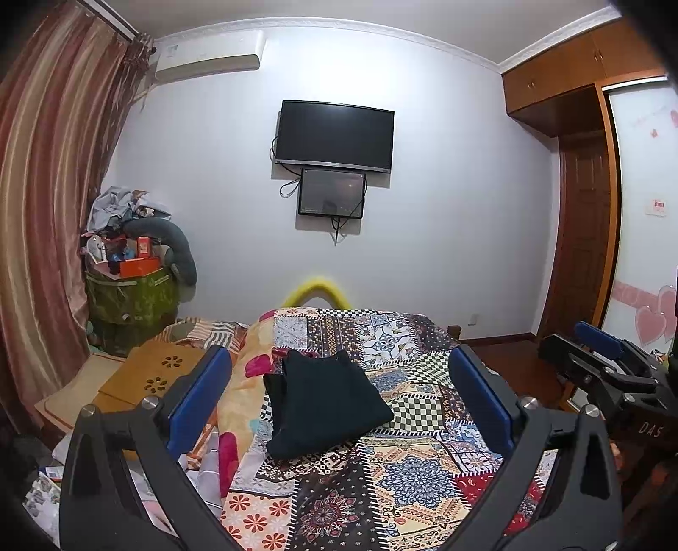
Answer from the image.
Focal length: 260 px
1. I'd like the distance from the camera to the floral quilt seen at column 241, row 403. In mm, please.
575 millimetres
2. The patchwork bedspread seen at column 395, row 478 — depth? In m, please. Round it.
0.32 metres
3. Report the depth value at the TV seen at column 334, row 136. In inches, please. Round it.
57 inches
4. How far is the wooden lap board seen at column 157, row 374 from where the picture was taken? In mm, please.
614 millimetres
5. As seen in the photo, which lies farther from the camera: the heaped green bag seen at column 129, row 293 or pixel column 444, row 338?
the heaped green bag seen at column 129, row 293
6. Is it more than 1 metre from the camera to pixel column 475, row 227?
yes
